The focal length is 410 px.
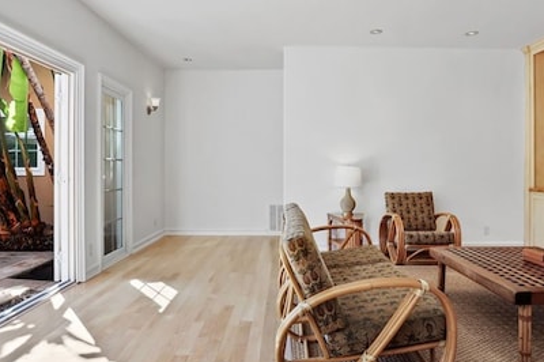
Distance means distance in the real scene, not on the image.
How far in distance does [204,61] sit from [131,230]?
2713 mm

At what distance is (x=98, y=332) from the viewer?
2852mm

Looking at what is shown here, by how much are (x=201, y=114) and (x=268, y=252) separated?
2.70 metres

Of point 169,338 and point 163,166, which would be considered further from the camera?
point 163,166

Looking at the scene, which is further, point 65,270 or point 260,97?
point 260,97

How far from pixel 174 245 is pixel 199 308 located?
8.88 feet

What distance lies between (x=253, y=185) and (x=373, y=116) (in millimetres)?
2304

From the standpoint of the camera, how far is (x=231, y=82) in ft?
22.1

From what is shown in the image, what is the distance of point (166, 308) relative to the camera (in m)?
3.32

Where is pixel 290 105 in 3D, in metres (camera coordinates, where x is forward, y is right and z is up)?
(5.47, 0.25, 1.02)

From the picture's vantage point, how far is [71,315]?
10.4 feet

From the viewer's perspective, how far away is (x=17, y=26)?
2986 mm

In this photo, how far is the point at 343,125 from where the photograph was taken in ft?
18.0

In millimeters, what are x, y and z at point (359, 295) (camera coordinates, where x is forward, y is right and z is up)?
(2265, 487, -633)

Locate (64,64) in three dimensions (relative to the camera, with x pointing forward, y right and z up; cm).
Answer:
(373, -187, 106)

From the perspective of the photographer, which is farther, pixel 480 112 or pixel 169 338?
pixel 480 112

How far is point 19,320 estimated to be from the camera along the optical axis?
3065mm

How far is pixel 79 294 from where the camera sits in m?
3.67

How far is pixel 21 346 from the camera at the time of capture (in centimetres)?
264

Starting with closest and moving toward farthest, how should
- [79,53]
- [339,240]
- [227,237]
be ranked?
[79,53] < [339,240] < [227,237]

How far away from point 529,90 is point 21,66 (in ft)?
20.4

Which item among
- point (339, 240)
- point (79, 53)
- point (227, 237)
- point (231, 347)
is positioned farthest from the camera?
point (227, 237)

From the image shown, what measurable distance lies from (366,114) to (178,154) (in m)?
3.15
